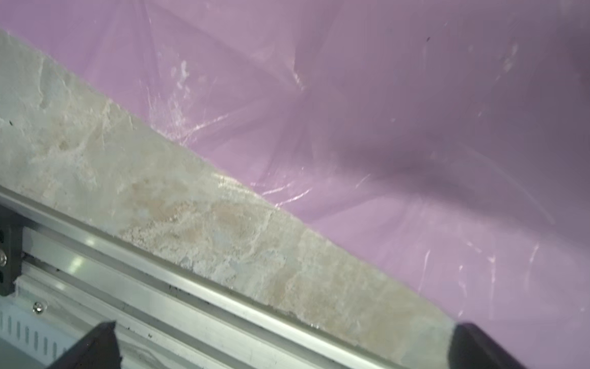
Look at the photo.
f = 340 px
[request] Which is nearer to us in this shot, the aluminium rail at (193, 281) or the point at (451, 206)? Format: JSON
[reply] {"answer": "point at (451, 206)"}
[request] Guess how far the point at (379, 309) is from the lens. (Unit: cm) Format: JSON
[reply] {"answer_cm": 20.2}
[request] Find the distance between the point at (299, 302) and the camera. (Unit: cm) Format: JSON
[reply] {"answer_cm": 21.7}
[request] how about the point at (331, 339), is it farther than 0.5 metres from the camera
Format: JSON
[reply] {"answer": false}
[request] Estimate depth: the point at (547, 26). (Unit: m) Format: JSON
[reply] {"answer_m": 0.147}
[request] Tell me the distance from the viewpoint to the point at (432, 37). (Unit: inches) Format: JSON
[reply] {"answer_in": 6.3}
